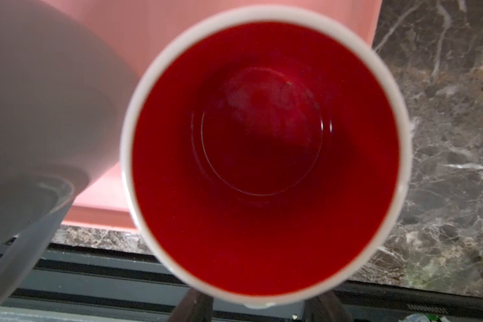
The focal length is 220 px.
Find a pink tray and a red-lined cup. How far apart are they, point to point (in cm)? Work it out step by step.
Pink tray: at (138, 7), depth ≈ 12.2 cm
Red-lined cup: at (265, 157), depth ≈ 13.6 cm
Offset across the image ≈ 10.6 cm
Depth offset = 13.6 - 12.2 = 1.4 cm
Distance = √(offset across the image² + depth offset²) = √(10.6² + 1.4²) = 10.7 cm
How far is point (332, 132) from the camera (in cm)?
11.8
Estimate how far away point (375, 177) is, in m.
0.076
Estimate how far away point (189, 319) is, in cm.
6.8
